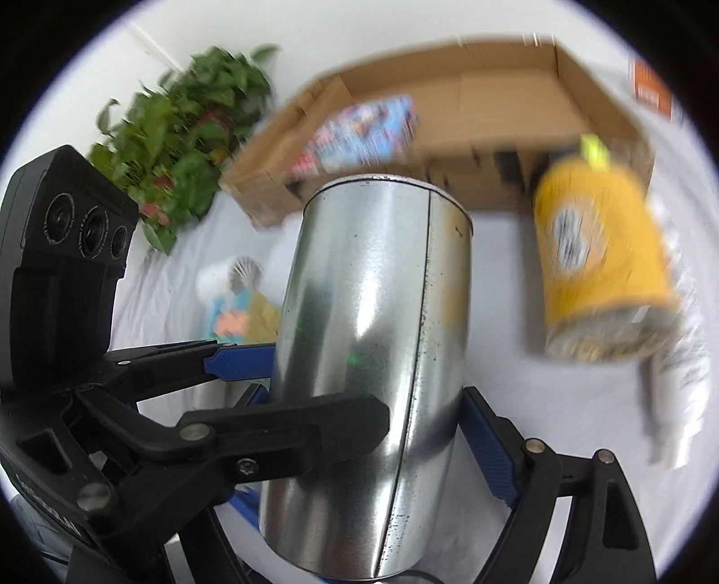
**which is deeper the point at (477, 383) or the point at (372, 76)**
the point at (372, 76)

**Give a pixel on a shiny metal cup, and its distance along the optical axis in mm.**
(373, 369), 82 millimetres

